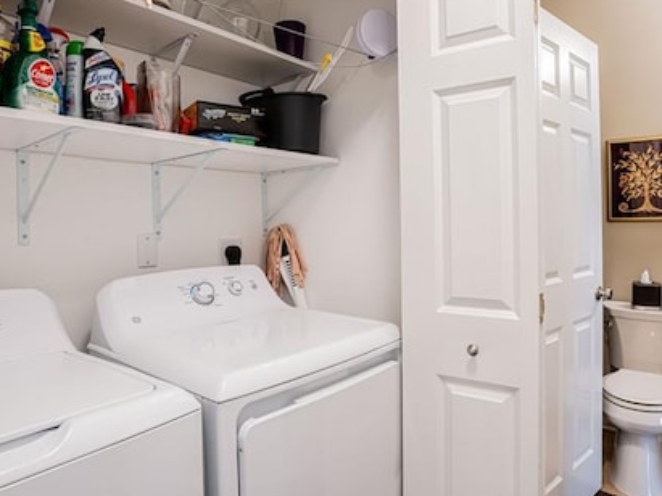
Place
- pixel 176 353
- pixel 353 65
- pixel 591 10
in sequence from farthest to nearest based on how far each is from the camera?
pixel 591 10 > pixel 353 65 > pixel 176 353

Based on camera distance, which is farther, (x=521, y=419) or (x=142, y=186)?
(x=142, y=186)

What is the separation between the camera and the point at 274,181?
215 cm

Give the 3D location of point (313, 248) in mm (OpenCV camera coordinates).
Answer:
(-71, 0, 2057)

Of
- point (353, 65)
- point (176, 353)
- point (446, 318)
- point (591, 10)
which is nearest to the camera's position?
point (176, 353)

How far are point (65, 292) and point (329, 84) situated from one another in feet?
3.92

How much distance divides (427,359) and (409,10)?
3.47ft

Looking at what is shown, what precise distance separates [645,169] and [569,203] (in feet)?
3.63

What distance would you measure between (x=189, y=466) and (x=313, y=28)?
1.65 m

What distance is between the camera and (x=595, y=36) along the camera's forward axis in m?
2.92

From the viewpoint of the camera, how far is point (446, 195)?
148 cm

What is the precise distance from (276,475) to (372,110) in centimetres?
125

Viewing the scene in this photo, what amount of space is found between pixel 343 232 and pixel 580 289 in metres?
1.03

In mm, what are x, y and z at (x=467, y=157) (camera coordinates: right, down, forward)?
(388, -260, 1429)

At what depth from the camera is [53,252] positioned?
1550 millimetres

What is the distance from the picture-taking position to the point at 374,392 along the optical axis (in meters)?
1.50

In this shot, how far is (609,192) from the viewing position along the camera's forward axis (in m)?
2.93

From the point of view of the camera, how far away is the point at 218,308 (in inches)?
66.7

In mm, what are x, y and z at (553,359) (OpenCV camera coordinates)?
(834, 416, 1937)

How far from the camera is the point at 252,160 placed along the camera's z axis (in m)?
1.82

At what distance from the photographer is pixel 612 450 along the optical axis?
8.98ft
